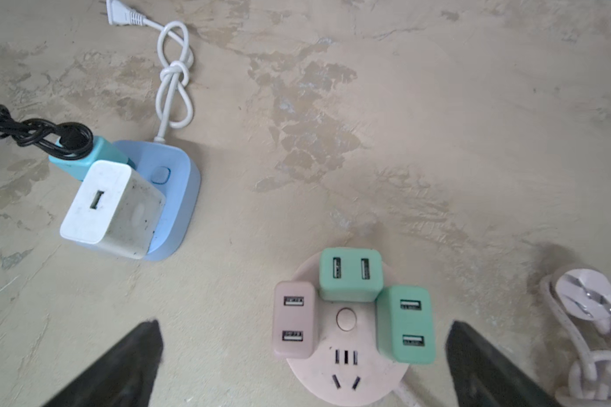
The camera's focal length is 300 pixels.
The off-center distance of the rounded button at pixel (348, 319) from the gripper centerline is 3 cm to the right.
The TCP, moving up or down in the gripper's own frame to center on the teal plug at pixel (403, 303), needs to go 6 cm down.
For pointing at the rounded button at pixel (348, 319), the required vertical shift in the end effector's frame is down.
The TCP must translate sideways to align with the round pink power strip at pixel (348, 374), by 3 cm to the right.
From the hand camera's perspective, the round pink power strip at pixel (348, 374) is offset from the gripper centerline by 12 cm down.
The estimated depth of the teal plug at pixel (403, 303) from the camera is 18 cm.
